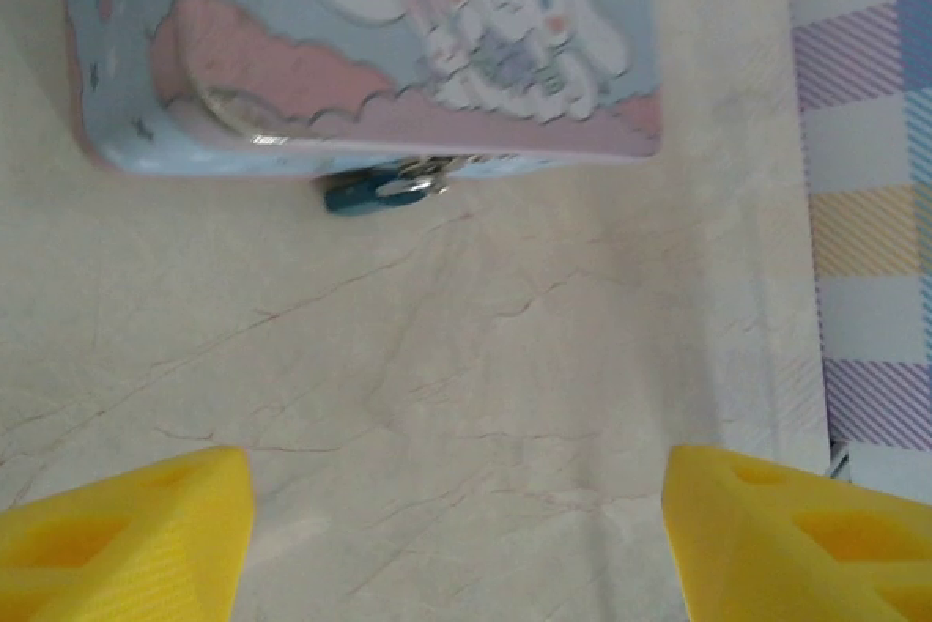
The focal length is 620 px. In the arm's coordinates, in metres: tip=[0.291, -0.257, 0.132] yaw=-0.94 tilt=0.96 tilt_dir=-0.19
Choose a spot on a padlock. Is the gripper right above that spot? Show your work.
Padlock: at (370, 191)
Where the gripper would land: (162, 415)
Offset right in the picture ≈ 0.050 m
Offset up in the picture ≈ 0.066 m
Picture right, in the arm's axes = (cos(yaw), sin(yaw)) = (cos(-0.94), sin(-0.94)) = (0.590, -0.808)
Picture up, in the arm's axes = (-sin(yaw), cos(yaw)) = (0.808, 0.590)
Move = offset right × picture right + offset up × picture up = 0.050 × (0.590, -0.808) + 0.066 × (0.808, 0.590) = (0.083, -0.001) m
Goal = tip + move = (0.291, -0.257) + (0.083, -0.001) = (0.374, -0.258) m
Distance to move = √(0.083² + (-0.001)²) = 0.083 m
Lined up (within 0.02 m)? 0.083 ≥ 0.02, so no
